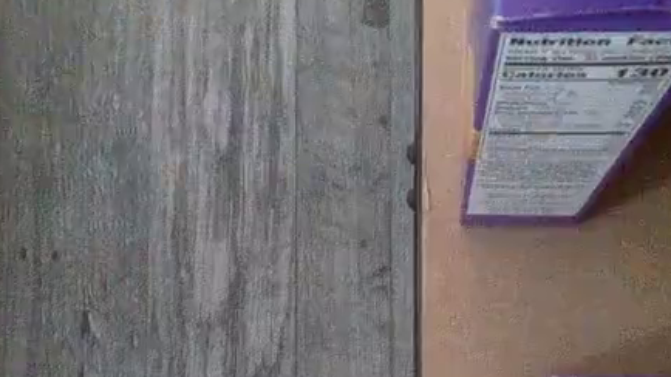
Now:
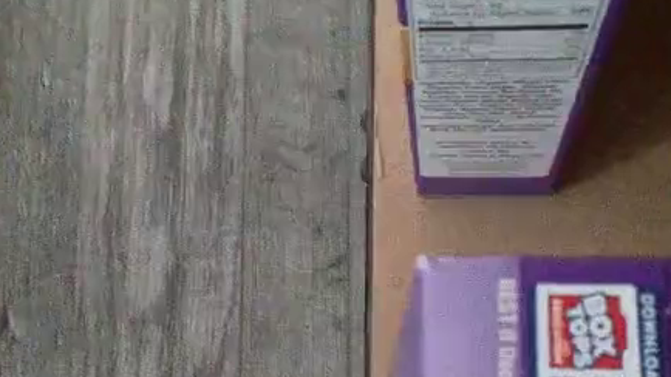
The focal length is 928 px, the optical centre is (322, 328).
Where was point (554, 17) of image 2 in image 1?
[599, 128]
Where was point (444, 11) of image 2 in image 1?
[513, 124]
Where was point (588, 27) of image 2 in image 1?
[625, 133]
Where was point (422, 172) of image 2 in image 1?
[469, 211]
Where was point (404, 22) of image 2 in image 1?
[478, 128]
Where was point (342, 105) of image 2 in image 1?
[383, 131]
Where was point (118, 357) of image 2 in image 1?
[187, 357]
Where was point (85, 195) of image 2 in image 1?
[154, 211]
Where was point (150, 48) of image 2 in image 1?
[209, 77]
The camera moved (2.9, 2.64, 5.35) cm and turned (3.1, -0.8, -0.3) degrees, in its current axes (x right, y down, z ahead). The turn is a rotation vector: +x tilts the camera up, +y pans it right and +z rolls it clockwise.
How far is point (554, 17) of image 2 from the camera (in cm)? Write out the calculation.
In image 1: (599, 128)
Lens distortion: small
With the camera's turn undone = (599, 128) rotated by (-3.1, 0.8, 0.3) degrees = (611, 181)
Shift in y = 181 - 17 = 164 px
Pixels from centre = 181 - 328 = -147 px
Depth = (focal length * move down - pixels from centre * move ahead) / shift = (928 * 2.64 - (-147) * 5.35) / 164 = (2449.92 - (-786.45)) / 164 = 3236.37 / 164 = 19.7 cm
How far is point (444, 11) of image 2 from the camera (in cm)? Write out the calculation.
In image 1: (513, 124)
Lens distortion: small
With the camera's turn undone = (513, 124) rotated by (-3.1, 0.8, 0.3) degrees = (525, 177)
Shift in y = 177 - 11 = 166 px
Pixels from centre = 177 - 328 = -151 px
Depth = (focal length * move down - pixels from centre * move ahead) / shift = (928 * 2.64 - (-151) * 5.35) / 166 = (2449.92 - (-807.85)) / 166 = 3257.77 / 166 = 19.6 cm
